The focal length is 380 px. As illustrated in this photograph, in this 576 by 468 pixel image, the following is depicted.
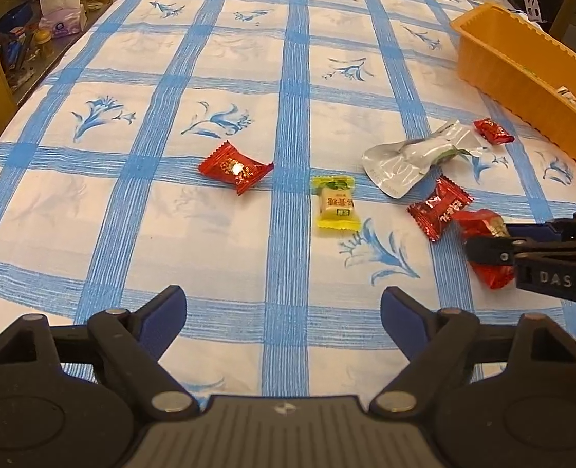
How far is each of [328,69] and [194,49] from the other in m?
0.15

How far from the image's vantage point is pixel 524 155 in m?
0.35

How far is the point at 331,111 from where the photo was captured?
34.0 centimetres

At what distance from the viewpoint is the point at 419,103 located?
0.37 meters

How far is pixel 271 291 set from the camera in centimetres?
24.0

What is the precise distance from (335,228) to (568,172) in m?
0.30

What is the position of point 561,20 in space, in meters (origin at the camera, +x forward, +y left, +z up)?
(2.051, -2.132, 1.582)

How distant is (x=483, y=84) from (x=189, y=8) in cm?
38.8

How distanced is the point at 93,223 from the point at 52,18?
3.348ft

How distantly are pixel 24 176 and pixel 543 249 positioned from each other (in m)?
0.38

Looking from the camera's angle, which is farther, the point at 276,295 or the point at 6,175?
the point at 6,175

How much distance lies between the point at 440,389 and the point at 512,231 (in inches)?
8.78

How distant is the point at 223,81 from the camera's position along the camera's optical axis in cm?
34.8

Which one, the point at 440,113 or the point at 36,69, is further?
the point at 36,69

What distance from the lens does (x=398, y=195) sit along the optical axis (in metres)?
0.28

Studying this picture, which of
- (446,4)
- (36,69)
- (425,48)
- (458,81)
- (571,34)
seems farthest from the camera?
(571,34)

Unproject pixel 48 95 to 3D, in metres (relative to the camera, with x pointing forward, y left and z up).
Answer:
(0.316, 0.245, 0.135)

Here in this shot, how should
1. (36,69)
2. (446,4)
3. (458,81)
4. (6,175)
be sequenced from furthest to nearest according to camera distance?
(36,69)
(446,4)
(458,81)
(6,175)

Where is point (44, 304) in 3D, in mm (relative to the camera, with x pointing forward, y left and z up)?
(213, 158, -50)

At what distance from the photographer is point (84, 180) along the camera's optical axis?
0.880 ft

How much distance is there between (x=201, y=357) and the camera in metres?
0.21

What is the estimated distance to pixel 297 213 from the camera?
0.27 m

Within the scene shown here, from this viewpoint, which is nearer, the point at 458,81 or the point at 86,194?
the point at 86,194
